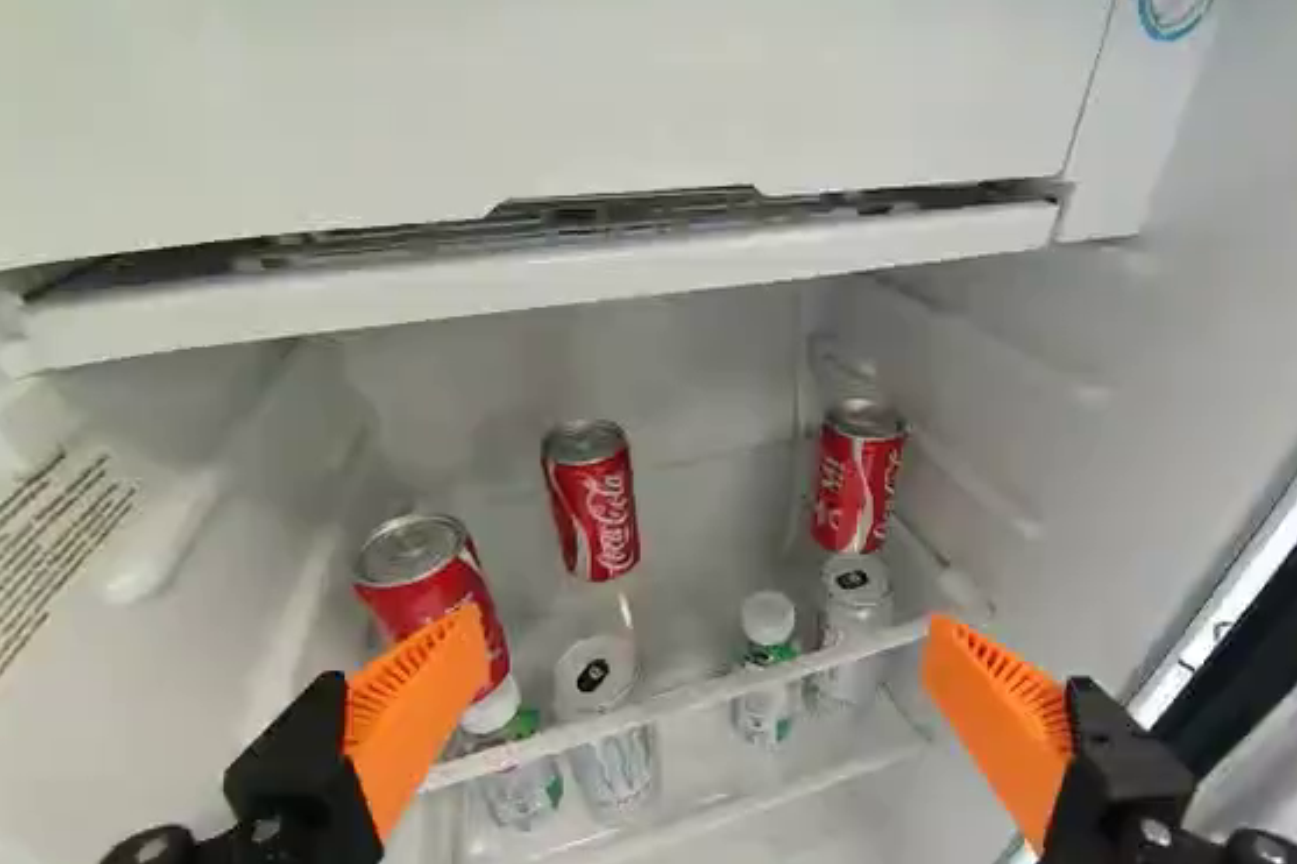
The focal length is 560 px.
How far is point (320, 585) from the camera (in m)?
0.29
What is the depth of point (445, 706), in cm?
15.1
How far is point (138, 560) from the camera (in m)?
0.18
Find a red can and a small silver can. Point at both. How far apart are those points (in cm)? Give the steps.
Red can: pixel (587, 464), depth ≈ 34.2 cm
Small silver can: pixel (858, 604), depth ≈ 40.5 cm
Difference in the image plane ≈ 20.7 cm
Depth difference = 40.5 − 34.2 = 6.3 cm
Distance = √(difference in the image plane² + depth difference²) = √(20.7² + 6.3²) = 21.6 cm
